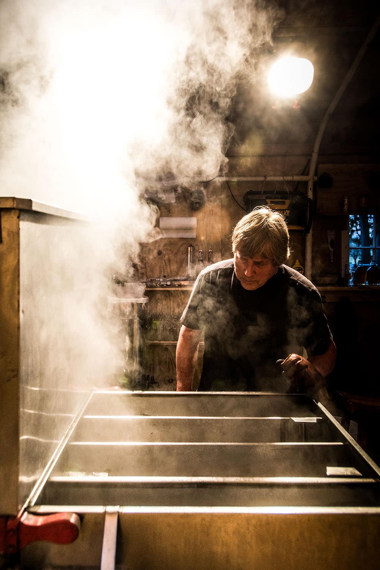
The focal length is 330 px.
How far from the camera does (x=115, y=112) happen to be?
2701mm

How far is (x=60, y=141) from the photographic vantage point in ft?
8.35

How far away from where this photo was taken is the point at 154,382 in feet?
14.8

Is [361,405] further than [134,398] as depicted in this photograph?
Yes

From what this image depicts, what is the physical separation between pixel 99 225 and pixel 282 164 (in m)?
3.64

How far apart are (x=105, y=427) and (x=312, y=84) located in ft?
13.6

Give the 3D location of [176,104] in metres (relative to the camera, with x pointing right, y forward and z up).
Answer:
(-0.14, 3.44, 1.88)

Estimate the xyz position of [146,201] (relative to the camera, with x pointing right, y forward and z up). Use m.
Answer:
(-0.59, 4.49, 1.14)

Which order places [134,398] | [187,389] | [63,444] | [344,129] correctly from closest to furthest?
[63,444]
[134,398]
[187,389]
[344,129]

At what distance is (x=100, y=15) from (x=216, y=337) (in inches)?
90.5

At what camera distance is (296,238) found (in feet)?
14.8

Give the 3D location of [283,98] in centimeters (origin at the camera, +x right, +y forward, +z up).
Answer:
(83, 294, 166)

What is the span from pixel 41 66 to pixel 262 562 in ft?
9.67

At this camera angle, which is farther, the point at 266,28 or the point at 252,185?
the point at 252,185

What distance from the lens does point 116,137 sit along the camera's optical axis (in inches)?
116

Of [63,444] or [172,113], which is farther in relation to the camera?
[172,113]

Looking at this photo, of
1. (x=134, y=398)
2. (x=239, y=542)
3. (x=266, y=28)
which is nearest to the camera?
(x=239, y=542)

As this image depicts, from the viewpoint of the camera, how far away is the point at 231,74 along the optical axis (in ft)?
11.1

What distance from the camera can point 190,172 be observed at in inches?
174

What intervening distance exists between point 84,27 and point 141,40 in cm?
40

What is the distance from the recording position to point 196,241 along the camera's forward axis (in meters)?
4.62

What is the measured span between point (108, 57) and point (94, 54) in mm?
99

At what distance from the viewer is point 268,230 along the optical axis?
172 cm
